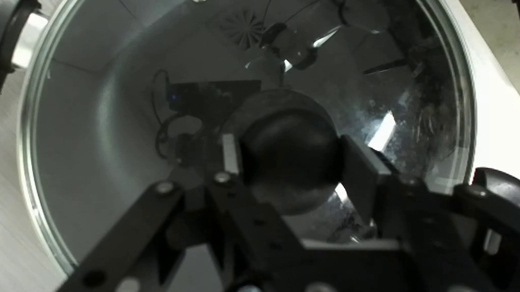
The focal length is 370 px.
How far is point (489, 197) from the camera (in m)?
0.116
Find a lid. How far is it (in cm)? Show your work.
Pixel: (211, 19)
Edges: (22, 119), (453, 29)
Span in the image = √((453 − 22)² + (119 − 29)²) = 440 px
True span ≈ 23.7 cm
Depth = focal length × true span / span in the image = 370 × 23.7 / 440 = 19.9 cm
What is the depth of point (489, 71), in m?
0.335
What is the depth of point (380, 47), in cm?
21.5
